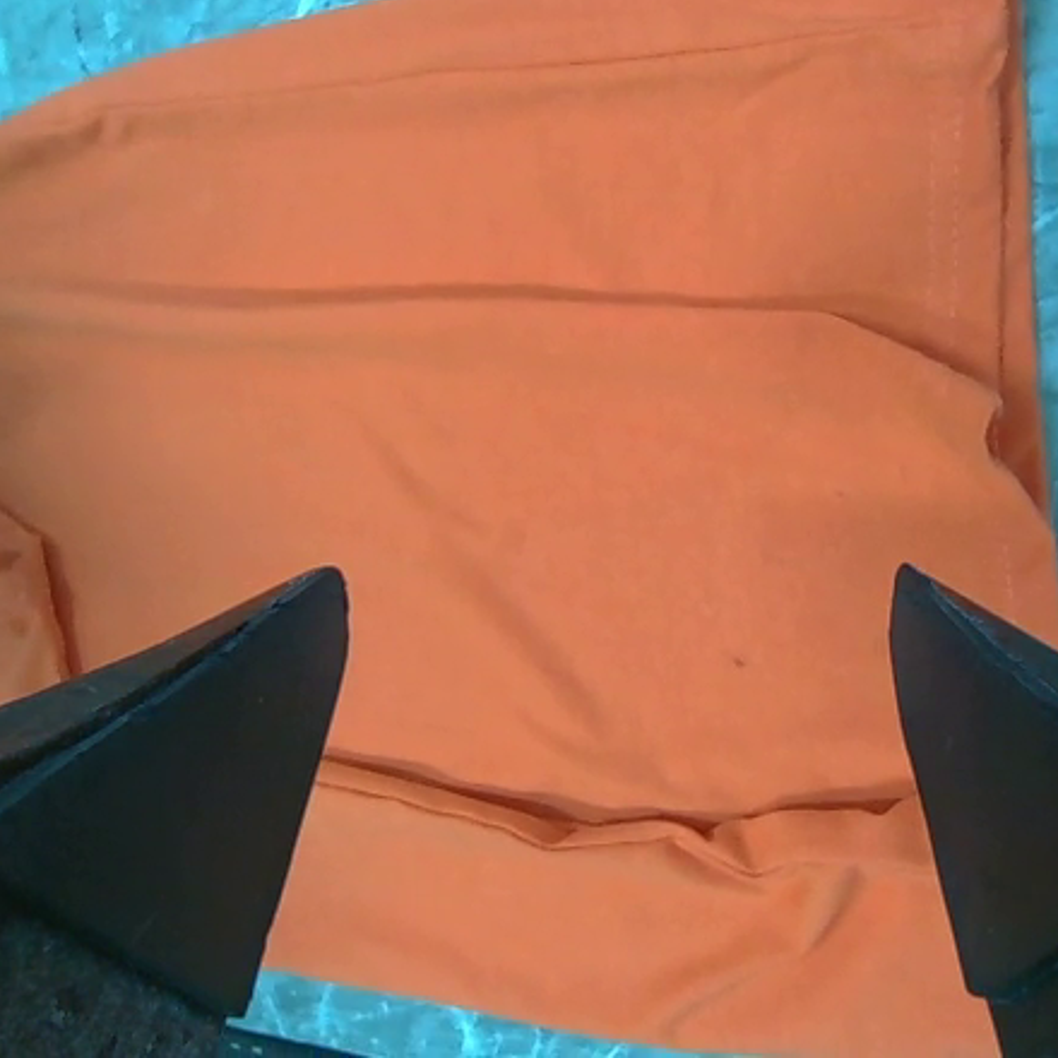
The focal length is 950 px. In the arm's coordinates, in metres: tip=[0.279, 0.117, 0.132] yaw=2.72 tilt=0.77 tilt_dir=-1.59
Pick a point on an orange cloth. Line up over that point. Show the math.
Orange cloth: at (575, 299)
Spot straight below the gripper: (787, 469)
Offset right in the image ≈ -0.062 m
Offset up in the image ≈ 0.046 m
Image right, in the arm's axes = (cos(yaw), sin(yaw)) = (cos(2.72), sin(2.72)) = (-0.912, 0.409)
Image up, in the arm's axes = (-sin(yaw), cos(yaw)) = (-0.409, -0.912)
Move = offset right × image right + offset up × image up = -0.062 × (-0.912, 0.409) + 0.046 × (-0.409, -0.912) = (0.038, -0.067) m
New position = tip + move = (0.279, 0.117) + (0.038, -0.067) = (0.317, 0.050) m
Length of the move = √(0.038² + (-0.067)²) = 0.077 m
Lined up already (within 0.02 m)? 0.077 ≥ 0.02, so no
